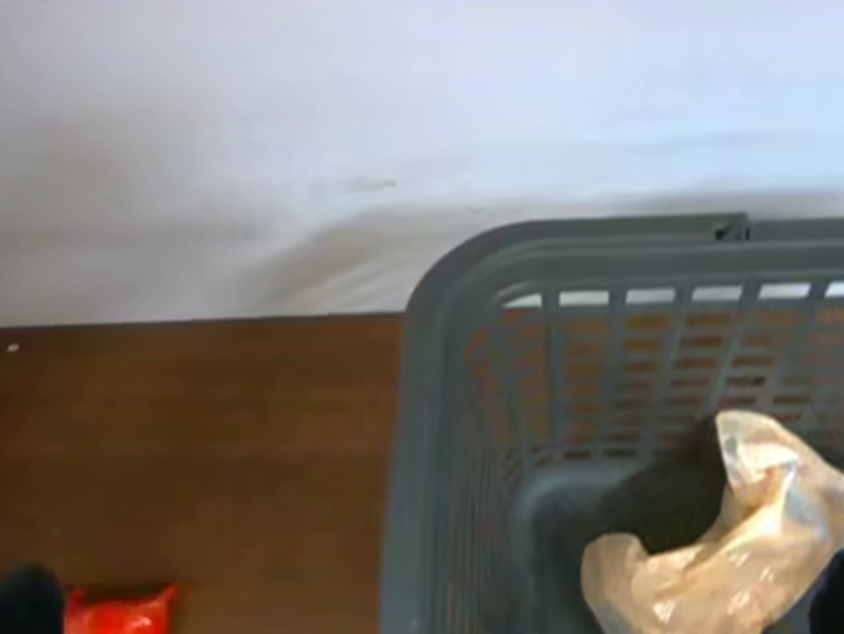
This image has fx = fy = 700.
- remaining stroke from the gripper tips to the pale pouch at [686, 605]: 0.257 metres
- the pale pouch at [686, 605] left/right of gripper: right
